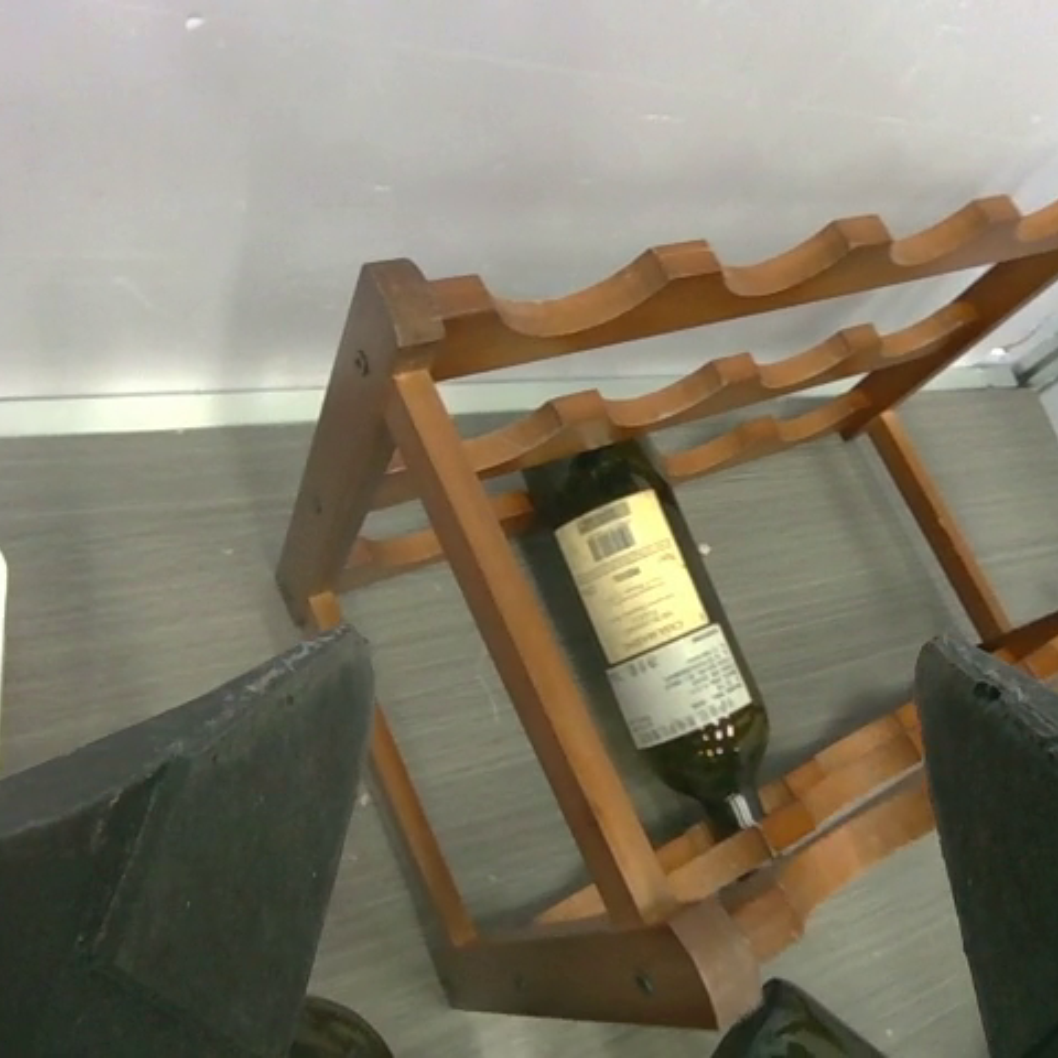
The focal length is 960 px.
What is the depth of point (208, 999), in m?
0.096
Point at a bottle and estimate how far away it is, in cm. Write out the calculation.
Location: (600, 494)
Endpoints: (606, 662), (724, 611)
Size in the image = √((724 - 606)² + (662 - 611)²) = 129 px
True size ≈ 6.8 cm
Distance = focal length × true size / size in the image = 960 × 6.8 / 129 = 50.6 cm
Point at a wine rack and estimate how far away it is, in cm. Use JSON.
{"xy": [646, 948], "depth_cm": 25.4}
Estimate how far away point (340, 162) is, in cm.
40.5
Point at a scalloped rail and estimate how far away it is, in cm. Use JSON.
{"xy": [673, 292], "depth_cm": 34.3}
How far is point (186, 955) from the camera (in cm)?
9.1
